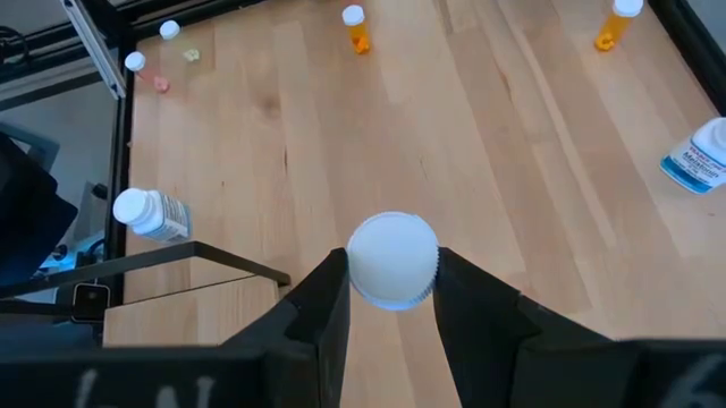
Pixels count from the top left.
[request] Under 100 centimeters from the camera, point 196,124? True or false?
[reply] true
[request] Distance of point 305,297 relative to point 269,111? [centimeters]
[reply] about 46.4 centimeters
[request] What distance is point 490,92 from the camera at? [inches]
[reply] about 17.4 inches
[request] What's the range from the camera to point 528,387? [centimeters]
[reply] about 5.9 centimeters
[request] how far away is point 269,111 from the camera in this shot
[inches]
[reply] about 19.7 inches
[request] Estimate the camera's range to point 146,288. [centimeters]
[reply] about 44.9 centimeters
